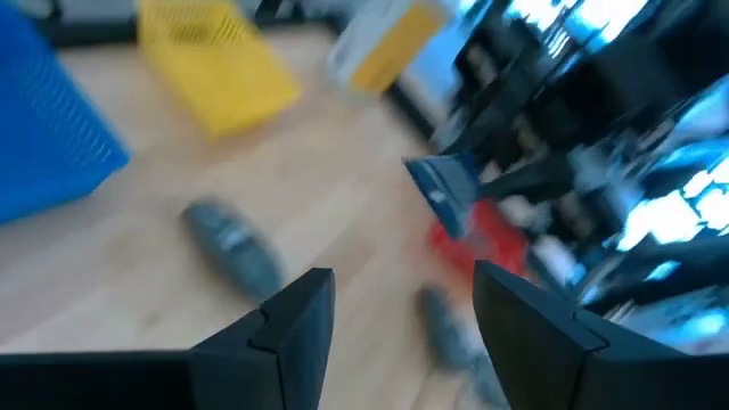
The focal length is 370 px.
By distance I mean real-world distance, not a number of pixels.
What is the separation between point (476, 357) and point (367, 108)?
41.8cm

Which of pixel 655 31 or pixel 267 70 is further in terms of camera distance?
pixel 267 70

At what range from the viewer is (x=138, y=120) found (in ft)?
1.163

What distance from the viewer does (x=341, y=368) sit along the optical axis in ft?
1.190

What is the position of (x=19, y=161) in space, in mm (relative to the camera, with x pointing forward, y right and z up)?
(275, -261, 36)

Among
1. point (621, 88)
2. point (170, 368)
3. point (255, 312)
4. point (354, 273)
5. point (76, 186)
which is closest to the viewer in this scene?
point (170, 368)

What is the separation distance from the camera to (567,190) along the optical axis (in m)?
0.256

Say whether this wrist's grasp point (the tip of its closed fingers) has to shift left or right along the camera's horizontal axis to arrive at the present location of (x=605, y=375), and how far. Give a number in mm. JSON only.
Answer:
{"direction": "right", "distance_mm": 25}

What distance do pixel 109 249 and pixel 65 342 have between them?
0.233ft

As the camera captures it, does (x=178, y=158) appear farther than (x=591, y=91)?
Yes

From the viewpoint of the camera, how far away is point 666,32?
23.8cm

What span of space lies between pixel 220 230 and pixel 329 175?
0.637 ft

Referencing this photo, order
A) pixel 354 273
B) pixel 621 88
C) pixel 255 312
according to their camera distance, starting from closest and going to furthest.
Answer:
pixel 255 312, pixel 621 88, pixel 354 273

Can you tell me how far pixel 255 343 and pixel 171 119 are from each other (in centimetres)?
38.4

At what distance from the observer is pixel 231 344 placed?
0.200 ft

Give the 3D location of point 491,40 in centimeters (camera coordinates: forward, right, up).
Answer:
(27.2, 9.2, 12.5)

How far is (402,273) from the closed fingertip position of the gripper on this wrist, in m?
0.380

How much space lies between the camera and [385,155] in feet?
1.943

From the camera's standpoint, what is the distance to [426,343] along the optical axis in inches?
17.69

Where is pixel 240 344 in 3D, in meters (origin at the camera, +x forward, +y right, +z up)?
(0.061, -0.021, -0.023)

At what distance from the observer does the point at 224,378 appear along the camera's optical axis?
43 mm

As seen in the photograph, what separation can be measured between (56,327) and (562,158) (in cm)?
36.6

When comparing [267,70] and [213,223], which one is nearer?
[213,223]

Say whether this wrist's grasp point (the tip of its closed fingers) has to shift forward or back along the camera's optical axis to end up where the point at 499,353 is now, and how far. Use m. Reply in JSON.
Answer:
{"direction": "back", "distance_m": 0.022}

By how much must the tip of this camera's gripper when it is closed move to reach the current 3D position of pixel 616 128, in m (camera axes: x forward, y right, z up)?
(0.131, 0.154, 0.072)

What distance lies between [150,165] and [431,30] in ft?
1.309

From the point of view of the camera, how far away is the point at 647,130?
0.242 meters
